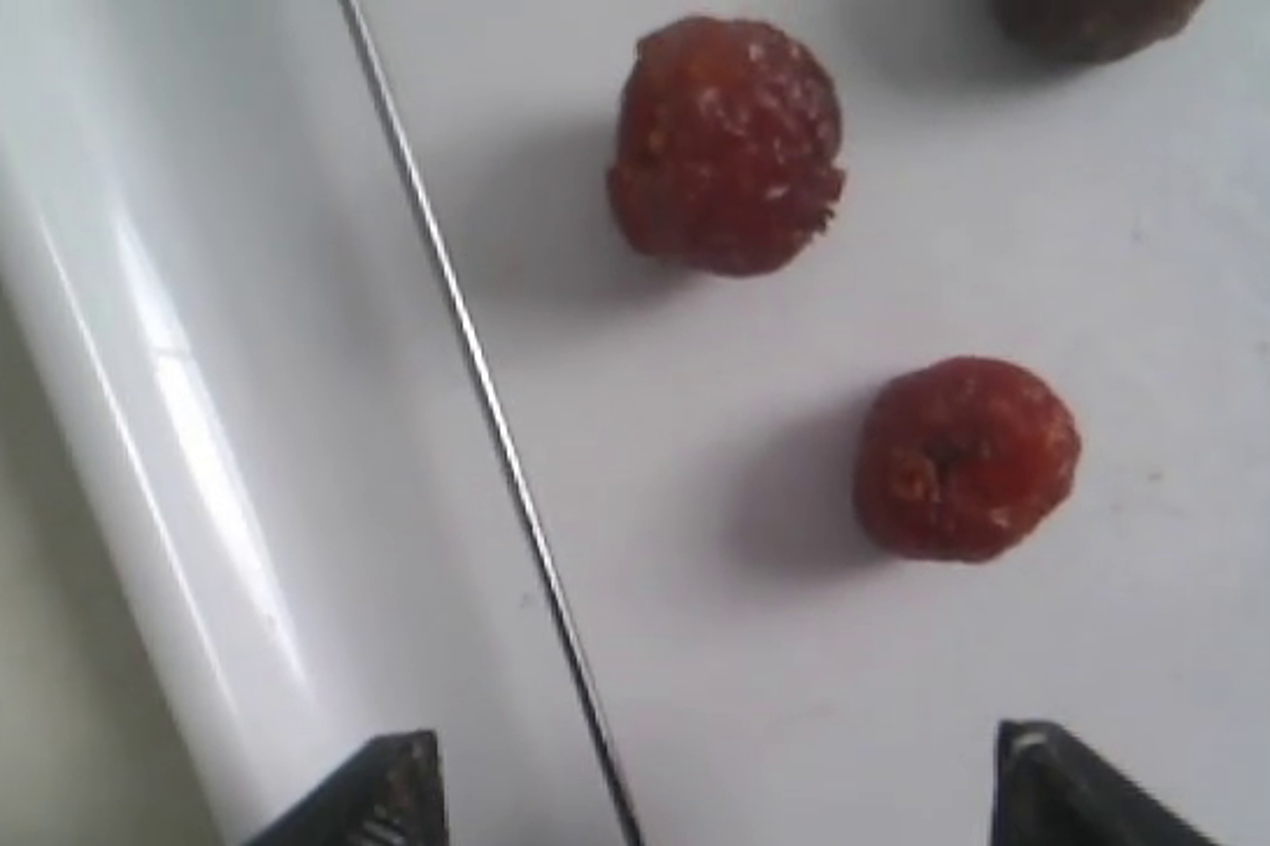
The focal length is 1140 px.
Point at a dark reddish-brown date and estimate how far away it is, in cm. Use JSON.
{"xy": [971, 447], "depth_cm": 12.9}
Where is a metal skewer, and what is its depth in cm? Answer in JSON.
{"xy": [408, 163], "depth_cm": 14.0}
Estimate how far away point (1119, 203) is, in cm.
14.5
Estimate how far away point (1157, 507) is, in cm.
15.0
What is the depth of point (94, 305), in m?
0.14
